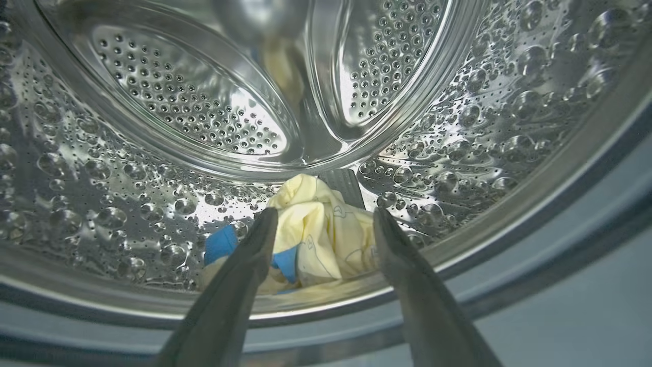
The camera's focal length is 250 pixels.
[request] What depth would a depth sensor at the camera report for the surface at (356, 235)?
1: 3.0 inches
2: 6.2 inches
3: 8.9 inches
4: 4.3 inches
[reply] 3
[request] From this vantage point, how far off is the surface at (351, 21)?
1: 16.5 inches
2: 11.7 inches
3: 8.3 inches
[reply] 2
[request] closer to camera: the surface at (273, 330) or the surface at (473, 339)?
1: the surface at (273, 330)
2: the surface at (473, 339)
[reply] 2
